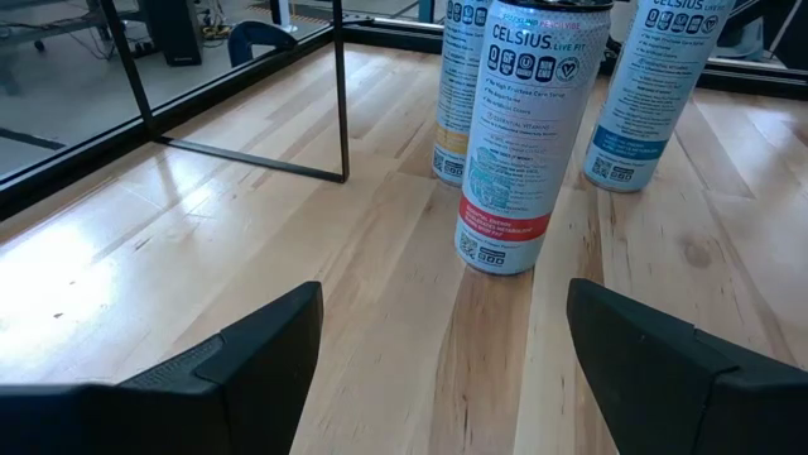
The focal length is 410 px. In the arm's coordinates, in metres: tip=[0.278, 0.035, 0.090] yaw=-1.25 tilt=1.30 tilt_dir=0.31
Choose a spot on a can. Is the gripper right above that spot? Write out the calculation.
Can: at (546, 33)
Going straight down, the gripper lands: below the picture
Offset right in the picture ≈ 0.045 m
Offset up in the picture ≈ 0.110 m
Picture right, in the arm's axes = (cos(yaw), sin(yaw)) = (cos(-1.25), sin(-1.25)) = (0.315, -0.949)
Picture up, in the arm's axes = (-sin(yaw), cos(yaw)) = (0.949, 0.315)
Move = offset right * picture right + offset up * picture up = 0.045 * (0.315, -0.949) + 0.110 * (0.949, 0.315) = (0.119, -0.008) m
Goal = tip + move = (0.278, 0.035) + (0.119, -0.008) = (0.397, 0.027) m
Length of the move = sqrt(0.119^2 + (-0.008)^2) = 0.119 m
Lined up (within 0.02 m)? 0.119 >= 0.02, so no
